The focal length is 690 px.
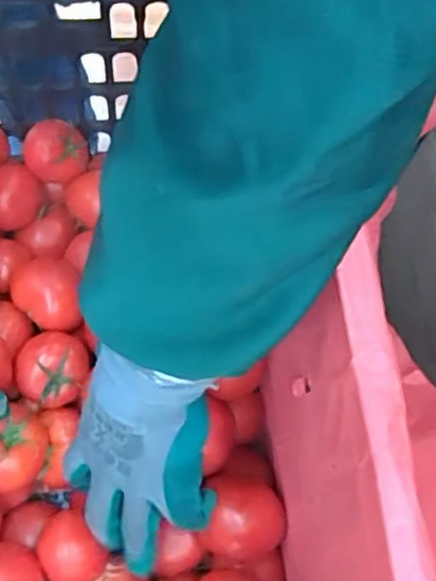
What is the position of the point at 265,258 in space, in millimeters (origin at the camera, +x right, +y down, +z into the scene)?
(20, -14, 293)

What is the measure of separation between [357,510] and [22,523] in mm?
270

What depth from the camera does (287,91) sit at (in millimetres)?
227

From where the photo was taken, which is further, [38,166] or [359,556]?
[38,166]

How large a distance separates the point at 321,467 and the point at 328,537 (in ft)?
0.12

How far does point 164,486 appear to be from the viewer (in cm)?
42.4

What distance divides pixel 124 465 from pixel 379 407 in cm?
16.5

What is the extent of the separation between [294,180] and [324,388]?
17.0 cm

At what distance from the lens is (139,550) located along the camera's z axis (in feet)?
1.49

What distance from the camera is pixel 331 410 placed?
0.38m

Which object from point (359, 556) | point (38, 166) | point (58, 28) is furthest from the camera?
point (38, 166)

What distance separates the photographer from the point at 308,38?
0.21 metres

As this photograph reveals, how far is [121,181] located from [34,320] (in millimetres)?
250

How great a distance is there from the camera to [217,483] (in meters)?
0.48

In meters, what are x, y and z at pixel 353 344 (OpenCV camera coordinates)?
(0.067, 0.026, 0.351)

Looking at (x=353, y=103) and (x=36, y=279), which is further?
(x=36, y=279)

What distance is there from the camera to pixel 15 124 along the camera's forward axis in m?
0.56

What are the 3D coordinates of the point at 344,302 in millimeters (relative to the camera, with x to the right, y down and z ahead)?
(64, 5, 360)

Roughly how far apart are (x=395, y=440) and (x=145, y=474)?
15.6 cm

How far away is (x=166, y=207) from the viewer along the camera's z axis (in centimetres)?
27.8

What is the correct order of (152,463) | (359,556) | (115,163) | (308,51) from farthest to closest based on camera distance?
1. (152,463)
2. (359,556)
3. (115,163)
4. (308,51)

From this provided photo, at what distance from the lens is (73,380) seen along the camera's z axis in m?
0.50

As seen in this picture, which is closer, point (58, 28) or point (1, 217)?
point (58, 28)
